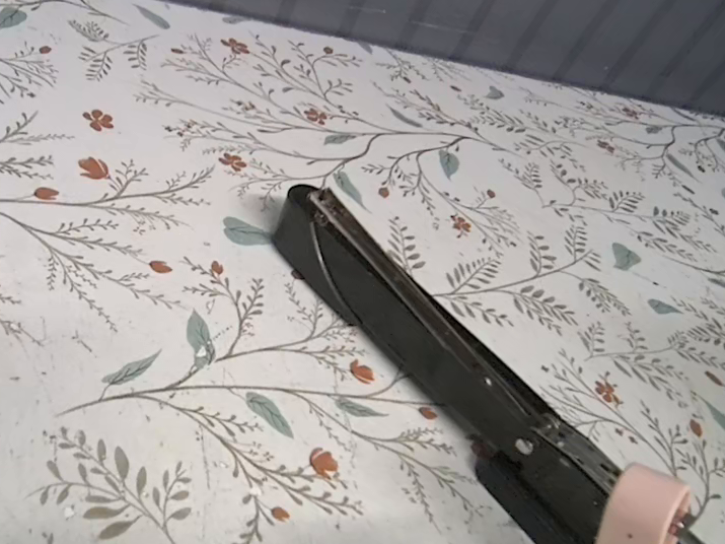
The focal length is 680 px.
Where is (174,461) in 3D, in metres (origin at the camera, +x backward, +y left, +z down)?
(-0.228, 0.065, 0.062)

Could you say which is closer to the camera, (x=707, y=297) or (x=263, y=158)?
(x=263, y=158)

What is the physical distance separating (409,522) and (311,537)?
0.042m

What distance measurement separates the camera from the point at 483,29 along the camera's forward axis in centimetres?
65.4

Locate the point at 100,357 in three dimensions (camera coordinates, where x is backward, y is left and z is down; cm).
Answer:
(-24.2, 9.8, 3.0)

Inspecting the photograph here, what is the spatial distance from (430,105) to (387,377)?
26.4 centimetres

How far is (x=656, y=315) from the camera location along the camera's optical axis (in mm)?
454

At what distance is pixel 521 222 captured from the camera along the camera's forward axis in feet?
1.519

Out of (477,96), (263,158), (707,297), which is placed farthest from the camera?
(477,96)

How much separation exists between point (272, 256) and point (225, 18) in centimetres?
22.5

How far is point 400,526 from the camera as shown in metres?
0.258

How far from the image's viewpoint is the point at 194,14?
0.467 m

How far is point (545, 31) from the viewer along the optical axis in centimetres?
68.2

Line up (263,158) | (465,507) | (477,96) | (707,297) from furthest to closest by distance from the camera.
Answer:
1. (477,96)
2. (707,297)
3. (263,158)
4. (465,507)

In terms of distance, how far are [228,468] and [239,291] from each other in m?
0.087

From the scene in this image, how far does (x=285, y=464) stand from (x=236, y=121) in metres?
0.214

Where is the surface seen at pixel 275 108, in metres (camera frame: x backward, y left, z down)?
(-0.428, 0.056, -0.093)

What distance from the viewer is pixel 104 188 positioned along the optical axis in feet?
1.011

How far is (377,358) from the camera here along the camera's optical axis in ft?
1.036

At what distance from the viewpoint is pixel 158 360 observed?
254 mm

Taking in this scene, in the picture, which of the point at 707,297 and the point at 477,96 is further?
the point at 477,96

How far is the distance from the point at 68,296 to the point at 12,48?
175 mm
